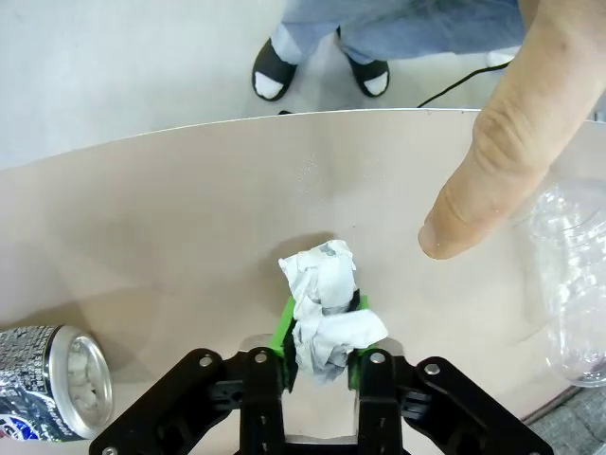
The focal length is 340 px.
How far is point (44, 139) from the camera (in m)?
0.691
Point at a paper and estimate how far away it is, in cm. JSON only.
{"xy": [327, 332], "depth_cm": 12.0}
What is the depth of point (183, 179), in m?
0.130
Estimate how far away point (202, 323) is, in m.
0.149
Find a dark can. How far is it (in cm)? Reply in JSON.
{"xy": [55, 381], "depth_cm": 9.8}
